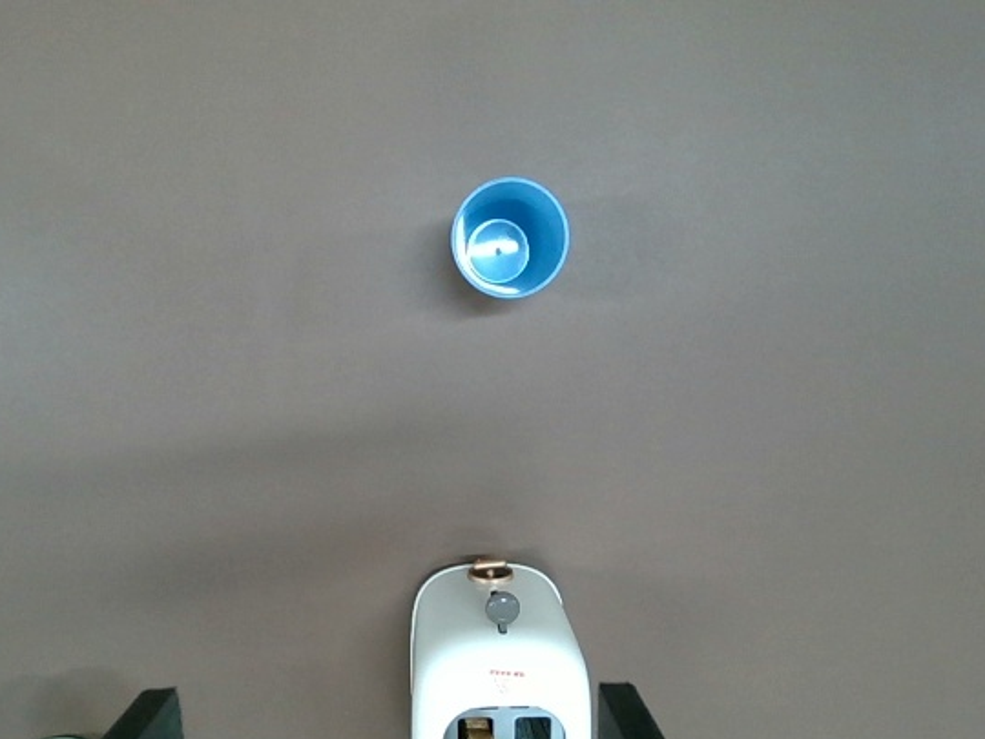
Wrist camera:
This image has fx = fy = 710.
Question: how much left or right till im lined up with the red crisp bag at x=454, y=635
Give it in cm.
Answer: I don't see any red crisp bag in this image.

